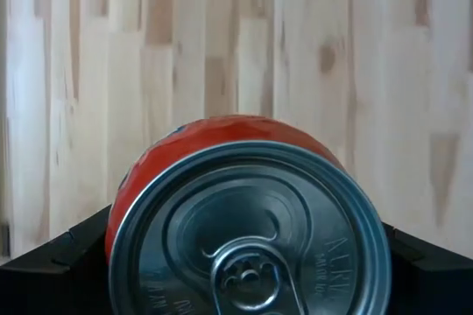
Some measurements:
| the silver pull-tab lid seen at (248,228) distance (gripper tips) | 4.0cm |
